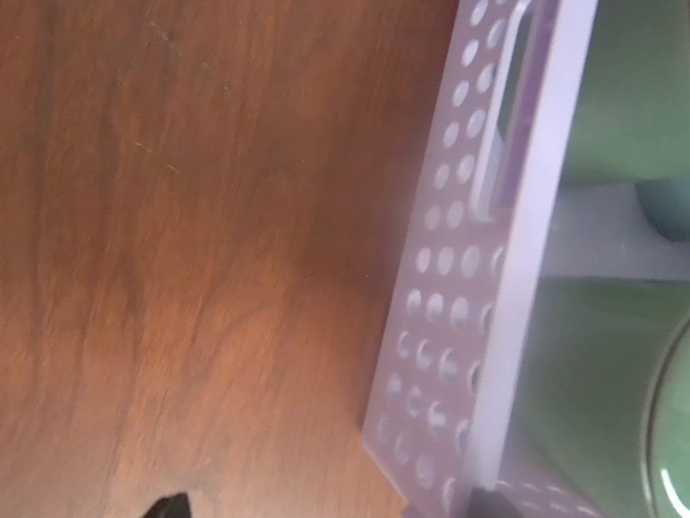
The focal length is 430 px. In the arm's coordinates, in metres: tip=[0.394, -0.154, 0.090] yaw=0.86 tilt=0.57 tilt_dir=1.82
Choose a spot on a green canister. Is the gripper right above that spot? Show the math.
Green canister: at (674, 391)
Going straight down, the gripper lands at: (265, 399)
Error right in the image: about 0.085 m
Error up in the image: about 0.019 m
Image right, in the arm's axes = (cos(yaw), sin(yaw)) = (cos(0.86), sin(0.86)) = (0.652, 0.758)
Image up, in the arm's axes = (-sin(yaw), cos(yaw)) = (-0.758, 0.652)
Move = error right * image right + error up * image up = 0.085 * (0.652, 0.758) + 0.019 * (-0.758, 0.652) = (0.041, 0.077) m
Target = tip + move = (0.394, -0.154) + (0.041, 0.077) = (0.435, -0.077) m
Distance to move = sqrt(0.041^2 + 0.077^2) = 0.087 m
Lined up (within 0.02 m)? 0.087 >= 0.02, so no
